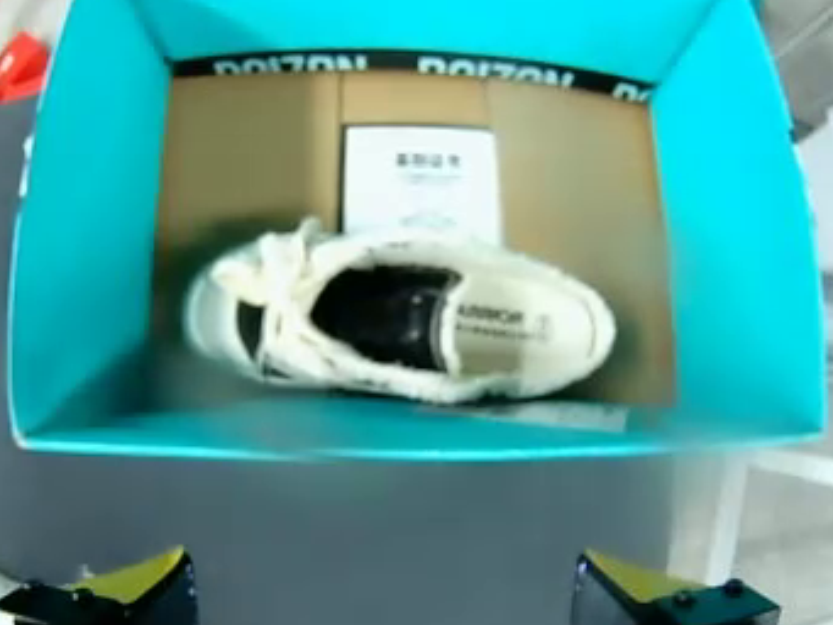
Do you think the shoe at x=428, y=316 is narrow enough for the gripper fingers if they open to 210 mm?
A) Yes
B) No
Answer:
A) Yes
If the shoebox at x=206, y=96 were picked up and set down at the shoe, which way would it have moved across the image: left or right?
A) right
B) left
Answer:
A) right
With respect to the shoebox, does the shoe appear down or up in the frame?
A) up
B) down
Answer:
B) down
